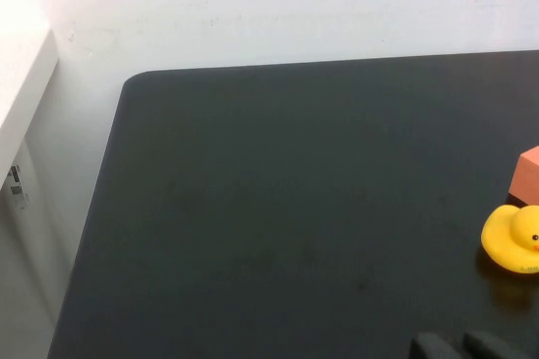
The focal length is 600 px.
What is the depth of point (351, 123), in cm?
61.3
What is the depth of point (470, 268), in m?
0.448
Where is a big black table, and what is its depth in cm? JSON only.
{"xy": [283, 238], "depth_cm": 48.6}
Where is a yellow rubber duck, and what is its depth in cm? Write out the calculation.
Pixel: (511, 240)
Edge pixels: (509, 205), (509, 270)
Apparent size = 270 - 205 = 65 px
True size: about 5.0 cm
Distance = focal length * true size / apparent size = 600 * 5.0 / 65 = 46.2 cm
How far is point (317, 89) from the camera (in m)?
0.672
